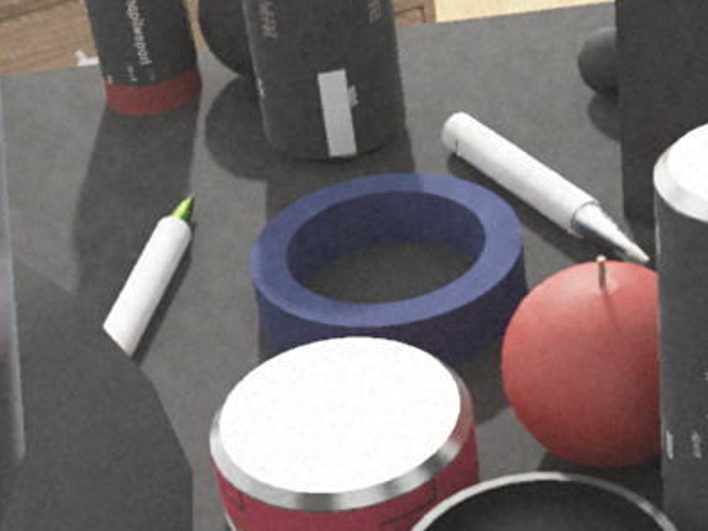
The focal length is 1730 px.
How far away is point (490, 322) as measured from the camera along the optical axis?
624 mm

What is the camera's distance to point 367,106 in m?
0.733

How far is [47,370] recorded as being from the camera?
33.1 centimetres

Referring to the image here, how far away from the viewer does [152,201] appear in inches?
29.27

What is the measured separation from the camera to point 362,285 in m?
0.671

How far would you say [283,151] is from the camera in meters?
0.751
